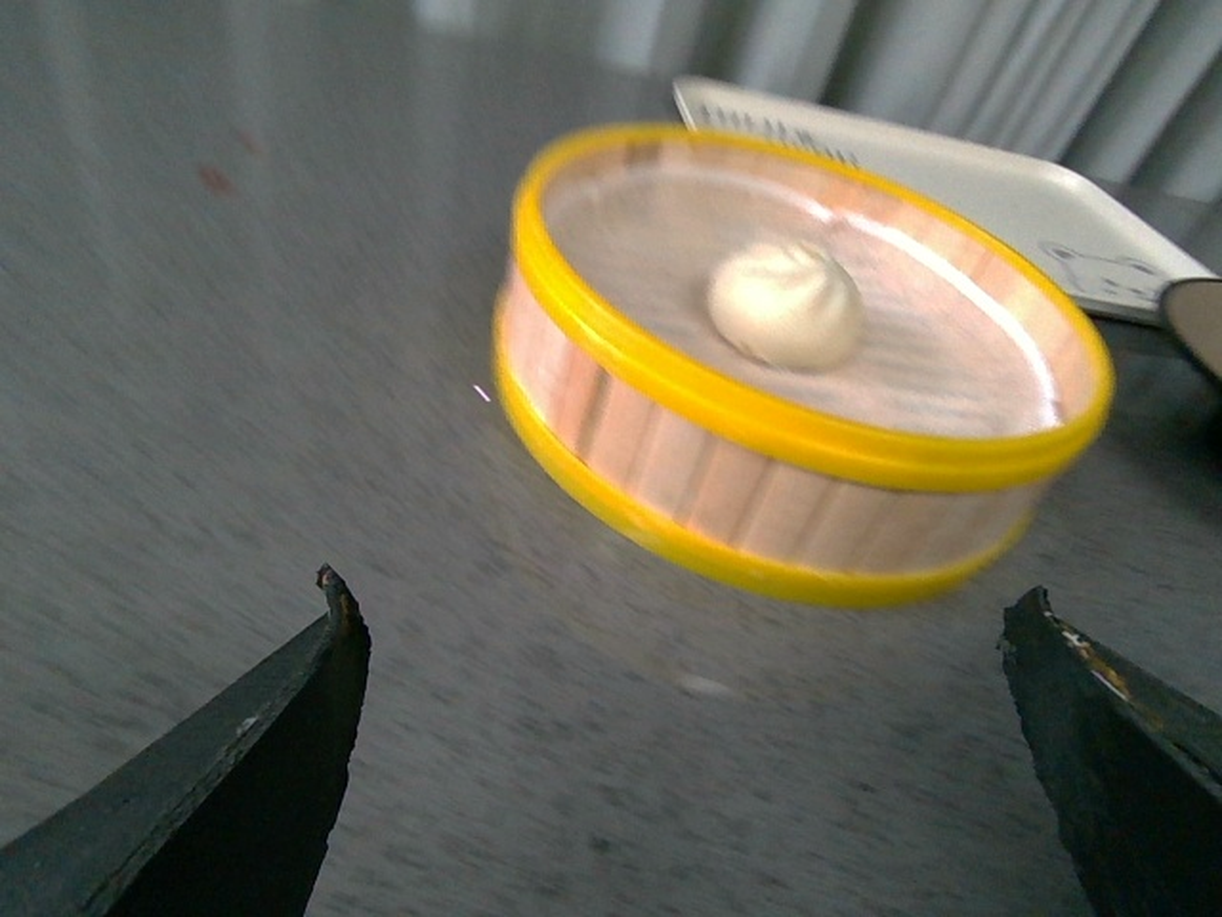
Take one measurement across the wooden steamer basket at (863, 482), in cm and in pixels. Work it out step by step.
Real size ≈ 17.7 cm
Opposite edges: (509, 273), (1058, 471)
Size in the image = √((1058 - 509)² + (471 - 273)²) = 584 px
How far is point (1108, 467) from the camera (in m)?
0.33
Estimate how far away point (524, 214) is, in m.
0.24
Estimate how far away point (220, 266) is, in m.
0.30
